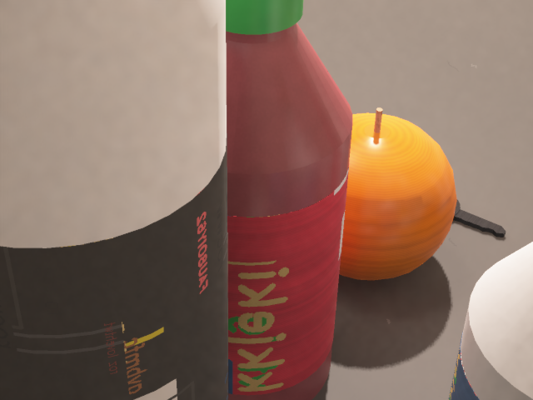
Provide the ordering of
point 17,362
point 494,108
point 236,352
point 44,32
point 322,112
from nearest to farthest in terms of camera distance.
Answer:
point 44,32, point 17,362, point 322,112, point 236,352, point 494,108

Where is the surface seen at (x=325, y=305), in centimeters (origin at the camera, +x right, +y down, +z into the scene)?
(2.0, 3.6, 32.5)

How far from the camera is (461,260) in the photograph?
0.414m

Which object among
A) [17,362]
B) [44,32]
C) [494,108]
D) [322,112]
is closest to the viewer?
[44,32]

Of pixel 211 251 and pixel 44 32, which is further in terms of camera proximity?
pixel 211 251

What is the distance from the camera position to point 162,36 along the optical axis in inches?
6.87

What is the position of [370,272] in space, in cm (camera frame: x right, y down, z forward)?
(4.1, 2.9, 37.7)

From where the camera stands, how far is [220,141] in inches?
8.16

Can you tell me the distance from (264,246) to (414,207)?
93 mm

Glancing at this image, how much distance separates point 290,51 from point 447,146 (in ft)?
0.745

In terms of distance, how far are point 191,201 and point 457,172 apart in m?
0.286

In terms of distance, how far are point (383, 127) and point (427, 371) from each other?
0.097 meters

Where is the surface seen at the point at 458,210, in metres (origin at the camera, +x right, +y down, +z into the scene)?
(0.089, 0.005, 0.436)

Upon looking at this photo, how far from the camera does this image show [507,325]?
0.762 feet

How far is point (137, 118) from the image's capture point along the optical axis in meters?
0.178

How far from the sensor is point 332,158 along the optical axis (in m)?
0.284

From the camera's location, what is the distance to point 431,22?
1.935 ft

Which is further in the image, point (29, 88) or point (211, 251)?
point (211, 251)

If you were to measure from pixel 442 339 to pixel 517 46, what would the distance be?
0.255 metres

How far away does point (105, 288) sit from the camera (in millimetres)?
198

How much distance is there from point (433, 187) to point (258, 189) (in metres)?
0.113

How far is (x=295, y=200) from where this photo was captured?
0.283 m
